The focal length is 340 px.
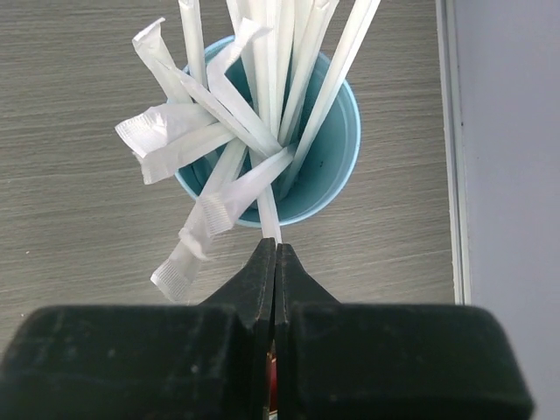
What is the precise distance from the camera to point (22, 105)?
29.7 centimetres

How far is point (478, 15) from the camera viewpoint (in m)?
0.366

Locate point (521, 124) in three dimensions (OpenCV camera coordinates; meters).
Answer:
(0.234, -0.082, 0.329)

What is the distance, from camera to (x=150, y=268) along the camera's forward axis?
0.325m

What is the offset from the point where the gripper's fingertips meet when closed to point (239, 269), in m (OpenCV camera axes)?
(-0.039, 0.041, 0.191)

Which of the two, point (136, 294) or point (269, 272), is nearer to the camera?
point (269, 272)

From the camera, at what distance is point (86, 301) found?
31.7 centimetres

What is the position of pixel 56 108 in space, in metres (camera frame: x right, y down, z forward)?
(-0.201, -0.090, 0.302)

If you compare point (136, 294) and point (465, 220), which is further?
point (465, 220)

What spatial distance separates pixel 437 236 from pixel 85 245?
14.13 inches

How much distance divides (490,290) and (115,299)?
40.3cm

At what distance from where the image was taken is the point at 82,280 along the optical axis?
1.035ft

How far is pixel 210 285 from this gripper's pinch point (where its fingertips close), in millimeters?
206

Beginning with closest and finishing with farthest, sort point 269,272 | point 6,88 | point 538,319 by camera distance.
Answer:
1. point 269,272
2. point 6,88
3. point 538,319

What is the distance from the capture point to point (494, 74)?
35.5cm

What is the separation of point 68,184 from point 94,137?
0.048 meters

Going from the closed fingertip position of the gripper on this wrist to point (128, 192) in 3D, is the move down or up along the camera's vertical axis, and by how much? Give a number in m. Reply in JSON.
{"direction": "up", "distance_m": 0.034}

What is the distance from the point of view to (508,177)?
351 mm

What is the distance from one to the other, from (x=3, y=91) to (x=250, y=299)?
13.32 inches

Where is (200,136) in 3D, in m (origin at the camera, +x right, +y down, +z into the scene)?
(-0.035, -0.031, 0.149)

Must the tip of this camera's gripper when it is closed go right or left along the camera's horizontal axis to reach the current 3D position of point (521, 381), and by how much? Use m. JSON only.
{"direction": "right", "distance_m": 0.025}

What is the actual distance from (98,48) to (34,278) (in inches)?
8.51

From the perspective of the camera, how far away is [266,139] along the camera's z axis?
0.170 meters

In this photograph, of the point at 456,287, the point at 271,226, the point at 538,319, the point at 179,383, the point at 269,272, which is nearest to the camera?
the point at 179,383

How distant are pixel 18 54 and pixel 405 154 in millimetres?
374

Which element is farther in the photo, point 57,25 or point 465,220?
point 465,220

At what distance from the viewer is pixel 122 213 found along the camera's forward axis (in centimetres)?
31.8
